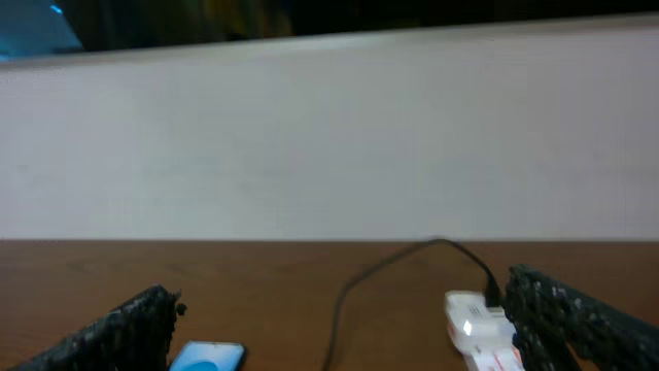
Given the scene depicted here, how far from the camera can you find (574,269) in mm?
525

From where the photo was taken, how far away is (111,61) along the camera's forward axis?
623 millimetres

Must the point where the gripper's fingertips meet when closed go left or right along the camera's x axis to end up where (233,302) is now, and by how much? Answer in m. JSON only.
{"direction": "left", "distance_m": 0.133}

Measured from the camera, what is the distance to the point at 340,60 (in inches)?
22.84

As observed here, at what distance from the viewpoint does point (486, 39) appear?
55.1cm

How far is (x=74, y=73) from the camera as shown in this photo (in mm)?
631

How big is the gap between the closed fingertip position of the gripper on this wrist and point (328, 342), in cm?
33.8

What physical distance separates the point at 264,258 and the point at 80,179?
1.402 ft

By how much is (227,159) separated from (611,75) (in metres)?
0.679

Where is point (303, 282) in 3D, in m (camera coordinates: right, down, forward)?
(-0.036, 0.155, 0.521)

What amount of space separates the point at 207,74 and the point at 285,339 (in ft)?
1.536

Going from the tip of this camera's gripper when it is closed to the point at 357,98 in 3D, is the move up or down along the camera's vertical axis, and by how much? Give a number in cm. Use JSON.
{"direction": "up", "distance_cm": 18.6}

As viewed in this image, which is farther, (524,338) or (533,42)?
(533,42)

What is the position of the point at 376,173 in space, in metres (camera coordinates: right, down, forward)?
(0.092, -0.019, 0.621)

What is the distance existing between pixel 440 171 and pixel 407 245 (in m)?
0.150

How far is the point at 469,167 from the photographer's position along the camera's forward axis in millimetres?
602

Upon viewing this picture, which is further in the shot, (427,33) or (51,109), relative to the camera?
(51,109)

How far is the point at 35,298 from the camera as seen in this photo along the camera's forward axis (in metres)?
0.503

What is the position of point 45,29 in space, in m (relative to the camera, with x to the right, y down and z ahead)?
(-0.598, -0.329, 0.706)

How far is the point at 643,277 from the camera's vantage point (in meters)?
0.498

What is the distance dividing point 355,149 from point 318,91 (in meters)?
0.124

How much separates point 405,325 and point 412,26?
505mm

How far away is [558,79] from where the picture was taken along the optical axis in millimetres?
554

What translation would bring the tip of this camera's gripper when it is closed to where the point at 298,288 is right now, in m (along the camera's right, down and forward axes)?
(-0.043, 0.123, 0.411)

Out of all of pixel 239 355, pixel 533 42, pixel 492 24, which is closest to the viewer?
pixel 239 355

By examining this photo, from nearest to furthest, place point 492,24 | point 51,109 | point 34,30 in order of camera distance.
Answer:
1. point 492,24
2. point 51,109
3. point 34,30

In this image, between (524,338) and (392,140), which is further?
(392,140)
